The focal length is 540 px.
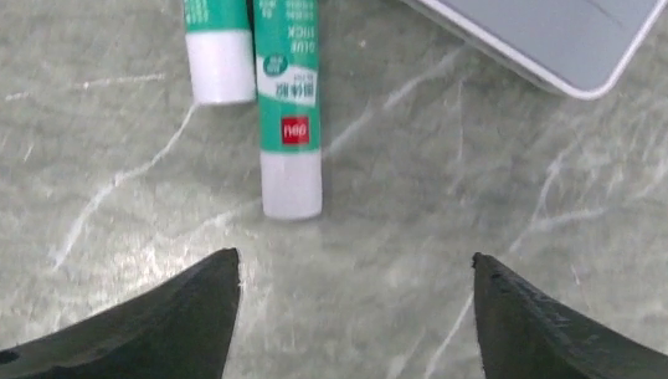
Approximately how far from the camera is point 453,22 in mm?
161

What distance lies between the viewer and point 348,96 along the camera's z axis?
0.604 feet

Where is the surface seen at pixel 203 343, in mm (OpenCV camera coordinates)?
(-28, 33, 117)

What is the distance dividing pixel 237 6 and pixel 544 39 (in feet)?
0.303

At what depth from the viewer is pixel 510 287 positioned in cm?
10.9

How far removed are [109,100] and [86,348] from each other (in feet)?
0.392

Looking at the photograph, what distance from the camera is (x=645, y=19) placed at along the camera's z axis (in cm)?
15.7

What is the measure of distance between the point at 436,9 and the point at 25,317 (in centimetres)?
18.0

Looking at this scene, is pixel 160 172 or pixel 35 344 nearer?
pixel 35 344

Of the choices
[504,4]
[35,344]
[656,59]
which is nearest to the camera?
[35,344]

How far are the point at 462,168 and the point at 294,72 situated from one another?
0.070 meters

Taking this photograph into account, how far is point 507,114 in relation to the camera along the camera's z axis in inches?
7.33

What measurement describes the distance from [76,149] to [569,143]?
0.565 feet

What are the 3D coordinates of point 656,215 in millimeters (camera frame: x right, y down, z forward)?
(124, 10, 196)

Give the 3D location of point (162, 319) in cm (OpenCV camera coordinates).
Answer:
(-3.0, 2.3, 9.6)

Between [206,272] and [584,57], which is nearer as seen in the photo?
[206,272]

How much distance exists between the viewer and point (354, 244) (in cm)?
19.8

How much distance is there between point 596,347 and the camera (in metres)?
0.079

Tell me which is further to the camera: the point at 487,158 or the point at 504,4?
the point at 487,158

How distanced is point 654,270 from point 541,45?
108 millimetres

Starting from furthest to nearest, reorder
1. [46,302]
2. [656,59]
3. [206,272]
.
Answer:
1. [46,302]
2. [656,59]
3. [206,272]

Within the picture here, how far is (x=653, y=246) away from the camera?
0.199 metres

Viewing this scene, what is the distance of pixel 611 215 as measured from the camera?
0.196m
